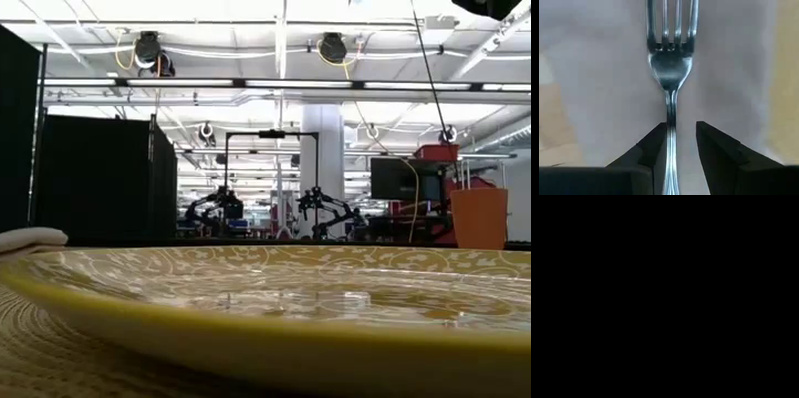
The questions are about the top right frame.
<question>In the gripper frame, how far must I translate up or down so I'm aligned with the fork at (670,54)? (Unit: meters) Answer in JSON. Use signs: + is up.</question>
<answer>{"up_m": 0.045}</answer>
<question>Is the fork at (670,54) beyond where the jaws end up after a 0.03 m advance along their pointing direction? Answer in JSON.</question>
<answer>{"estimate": false}</answer>
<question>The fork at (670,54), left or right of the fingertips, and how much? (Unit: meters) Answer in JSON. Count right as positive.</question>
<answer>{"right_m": -0.008}</answer>
